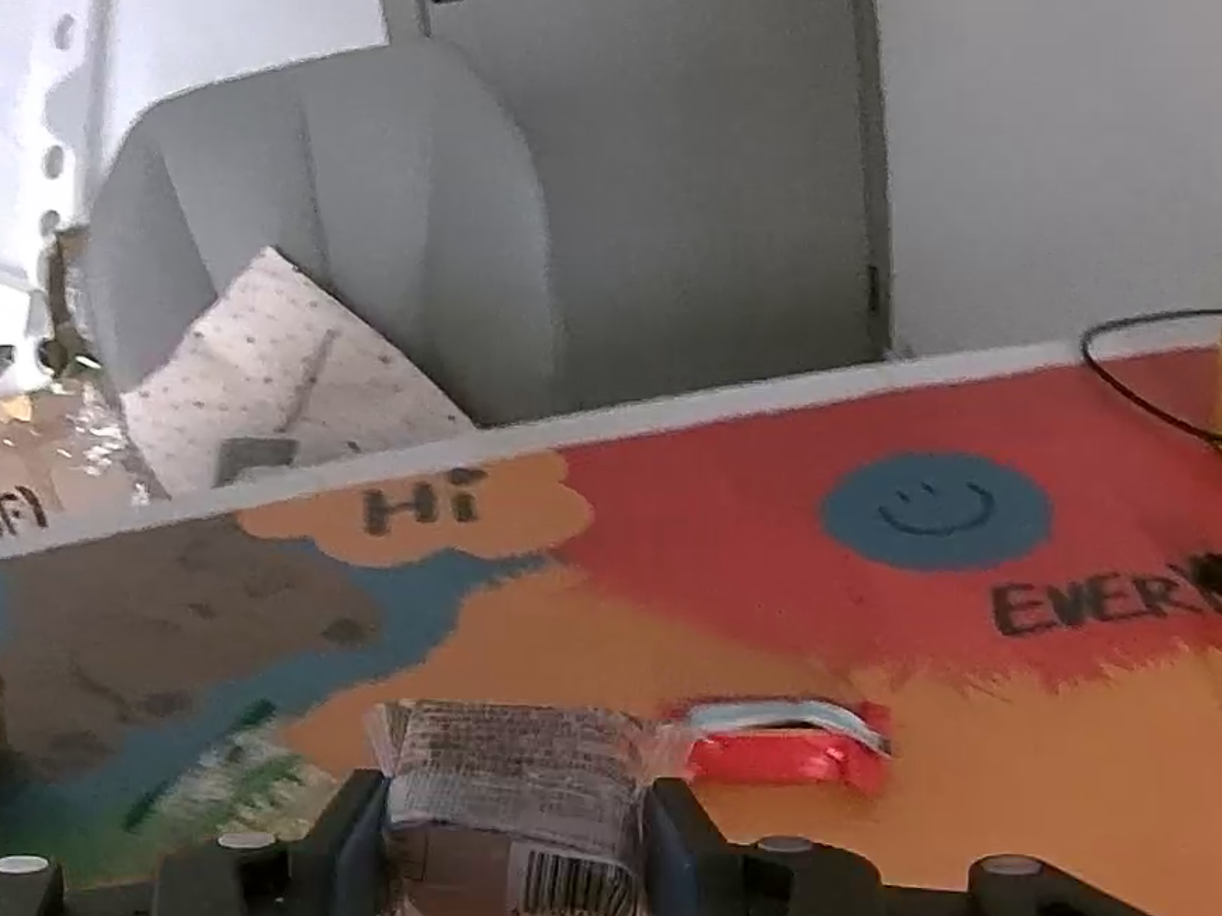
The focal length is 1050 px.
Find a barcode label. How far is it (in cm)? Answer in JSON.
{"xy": [552, 882], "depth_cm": 12.0}
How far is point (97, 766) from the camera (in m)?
0.343
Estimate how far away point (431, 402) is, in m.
0.996
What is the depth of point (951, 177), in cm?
154.6
